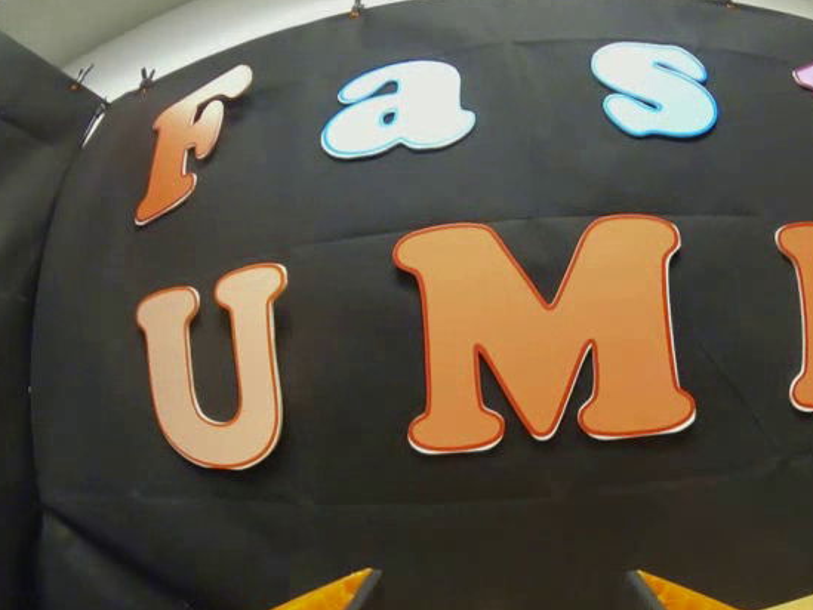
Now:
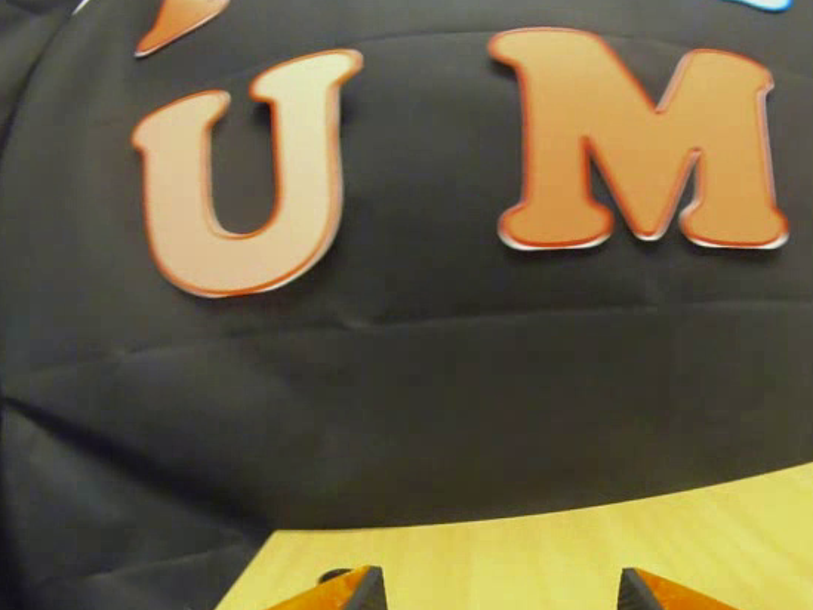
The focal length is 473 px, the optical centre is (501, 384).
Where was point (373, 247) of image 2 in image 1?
[313, 444]
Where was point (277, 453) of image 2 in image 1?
[255, 591]
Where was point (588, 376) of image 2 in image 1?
[502, 546]
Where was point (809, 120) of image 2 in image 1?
[731, 270]
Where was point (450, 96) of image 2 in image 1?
[365, 305]
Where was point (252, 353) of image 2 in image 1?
[230, 516]
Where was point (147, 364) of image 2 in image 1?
[147, 513]
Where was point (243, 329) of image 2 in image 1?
[225, 492]
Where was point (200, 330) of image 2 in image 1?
[195, 487]
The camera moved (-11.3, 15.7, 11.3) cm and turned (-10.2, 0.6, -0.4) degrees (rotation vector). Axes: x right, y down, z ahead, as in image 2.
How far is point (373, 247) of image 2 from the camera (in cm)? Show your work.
Match in image 1: (313, 444)
Lens distortion: too large to triangulate
Depth ≈ 49.9 cm
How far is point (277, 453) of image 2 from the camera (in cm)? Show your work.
Match in image 1: (255, 591)
Lens distortion: too large to triangulate
Depth ≈ 56.5 cm
